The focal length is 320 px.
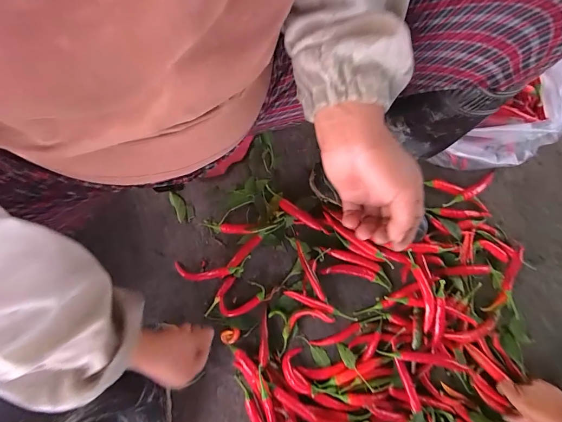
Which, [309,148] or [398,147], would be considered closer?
[398,147]

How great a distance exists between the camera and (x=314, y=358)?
61.1 centimetres

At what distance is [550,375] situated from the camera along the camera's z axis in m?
0.594

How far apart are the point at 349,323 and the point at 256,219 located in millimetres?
272

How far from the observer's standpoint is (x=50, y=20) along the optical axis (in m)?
0.150

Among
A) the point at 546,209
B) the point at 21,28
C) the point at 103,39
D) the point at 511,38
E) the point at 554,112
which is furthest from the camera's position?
the point at 546,209

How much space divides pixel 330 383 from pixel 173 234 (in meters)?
0.418

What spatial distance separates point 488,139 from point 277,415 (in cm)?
66.6

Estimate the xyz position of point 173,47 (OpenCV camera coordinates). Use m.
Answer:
(-0.067, -0.102, 0.202)

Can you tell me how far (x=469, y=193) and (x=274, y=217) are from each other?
1.306 feet

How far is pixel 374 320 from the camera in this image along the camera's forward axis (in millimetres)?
607

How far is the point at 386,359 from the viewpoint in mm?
588

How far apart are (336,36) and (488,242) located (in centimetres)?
57.5

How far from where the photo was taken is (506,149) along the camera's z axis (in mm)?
646

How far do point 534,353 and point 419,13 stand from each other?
2.245 feet

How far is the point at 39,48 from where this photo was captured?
0.511ft

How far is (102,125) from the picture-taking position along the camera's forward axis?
234 millimetres

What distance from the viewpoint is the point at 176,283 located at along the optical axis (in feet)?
2.125

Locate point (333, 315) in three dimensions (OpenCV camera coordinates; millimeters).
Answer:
(102, 203, 614)

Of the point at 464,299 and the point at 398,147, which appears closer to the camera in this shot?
the point at 398,147

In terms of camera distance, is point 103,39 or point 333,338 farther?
point 333,338

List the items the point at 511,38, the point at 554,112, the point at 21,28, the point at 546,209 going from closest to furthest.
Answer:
the point at 21,28 < the point at 511,38 < the point at 554,112 < the point at 546,209

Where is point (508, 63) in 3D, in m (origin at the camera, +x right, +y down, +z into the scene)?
(0.212, -0.137, 0.286)
